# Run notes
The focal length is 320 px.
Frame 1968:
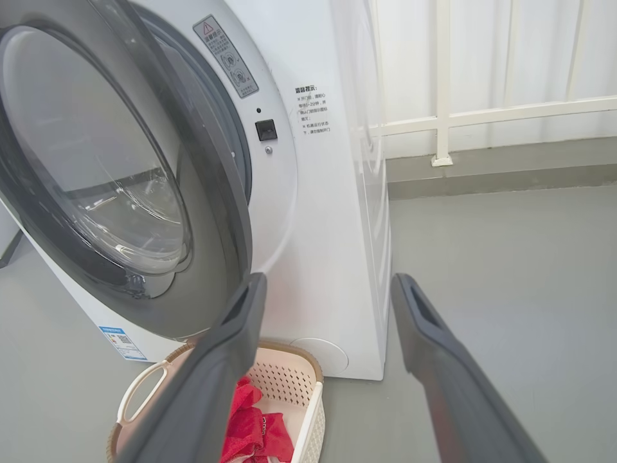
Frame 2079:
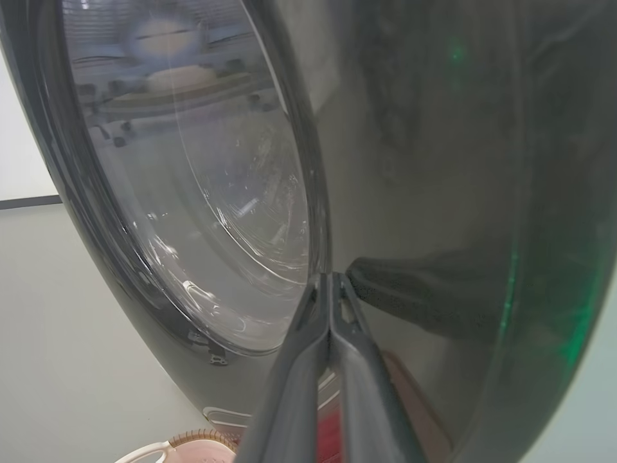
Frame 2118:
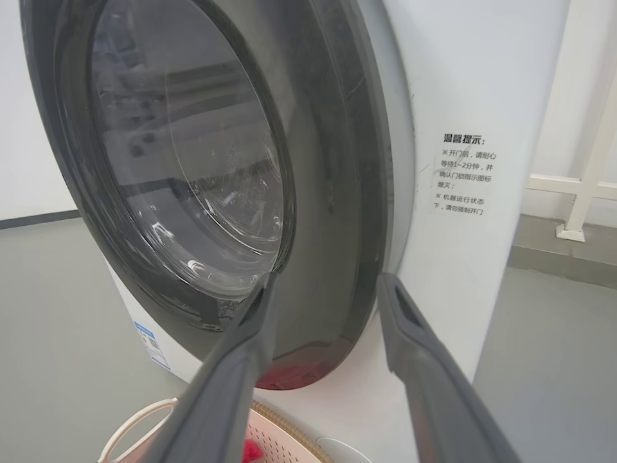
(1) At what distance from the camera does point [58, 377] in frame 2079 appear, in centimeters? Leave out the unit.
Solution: 60
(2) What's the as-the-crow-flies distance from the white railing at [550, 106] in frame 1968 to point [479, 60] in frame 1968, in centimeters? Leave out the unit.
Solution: 26
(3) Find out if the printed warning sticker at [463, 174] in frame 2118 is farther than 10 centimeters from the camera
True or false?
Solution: True
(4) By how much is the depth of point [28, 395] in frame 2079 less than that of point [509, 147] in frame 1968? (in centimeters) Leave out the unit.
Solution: 54
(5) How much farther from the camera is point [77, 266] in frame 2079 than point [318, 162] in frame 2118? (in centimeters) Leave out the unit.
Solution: 71
